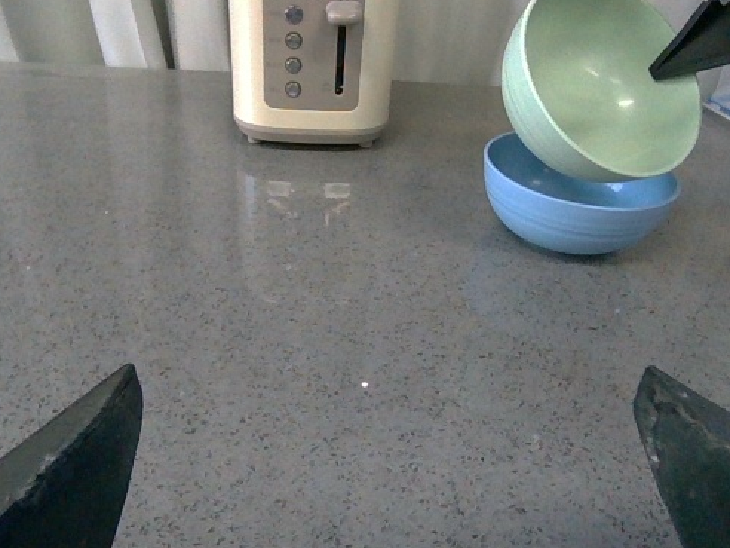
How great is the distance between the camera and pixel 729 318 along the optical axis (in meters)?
0.388

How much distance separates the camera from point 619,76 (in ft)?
1.469

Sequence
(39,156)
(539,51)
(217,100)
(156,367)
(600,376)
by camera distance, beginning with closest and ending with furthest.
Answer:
(156,367)
(600,376)
(539,51)
(39,156)
(217,100)

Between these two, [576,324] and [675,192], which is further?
[675,192]

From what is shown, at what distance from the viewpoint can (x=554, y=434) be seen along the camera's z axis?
294 mm

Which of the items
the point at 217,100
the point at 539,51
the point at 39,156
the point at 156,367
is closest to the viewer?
the point at 156,367

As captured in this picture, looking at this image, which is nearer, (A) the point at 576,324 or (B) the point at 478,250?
(A) the point at 576,324

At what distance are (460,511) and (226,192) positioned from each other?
330 millimetres

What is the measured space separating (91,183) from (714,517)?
50.4 centimetres

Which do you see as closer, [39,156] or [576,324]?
[576,324]

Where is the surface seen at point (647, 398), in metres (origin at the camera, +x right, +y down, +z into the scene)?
(0.047, 0.021, 0.101)

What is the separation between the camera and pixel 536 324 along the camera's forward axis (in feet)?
1.200

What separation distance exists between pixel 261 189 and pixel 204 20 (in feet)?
1.161

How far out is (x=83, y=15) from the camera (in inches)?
28.91

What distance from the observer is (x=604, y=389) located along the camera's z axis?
1.061 ft

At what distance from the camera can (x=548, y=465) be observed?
0.277 m

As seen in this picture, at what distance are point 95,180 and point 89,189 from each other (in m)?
0.020

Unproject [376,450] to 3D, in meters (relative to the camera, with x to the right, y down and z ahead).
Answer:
(0.005, 0.082, 0.276)

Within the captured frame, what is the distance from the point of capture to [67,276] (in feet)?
1.222

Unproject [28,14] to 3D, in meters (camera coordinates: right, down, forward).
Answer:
(-0.437, -0.338, 0.731)

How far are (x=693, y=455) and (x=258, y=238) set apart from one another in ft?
1.209

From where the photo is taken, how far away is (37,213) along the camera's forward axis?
0.441 m

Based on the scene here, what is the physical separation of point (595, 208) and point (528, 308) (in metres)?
0.077
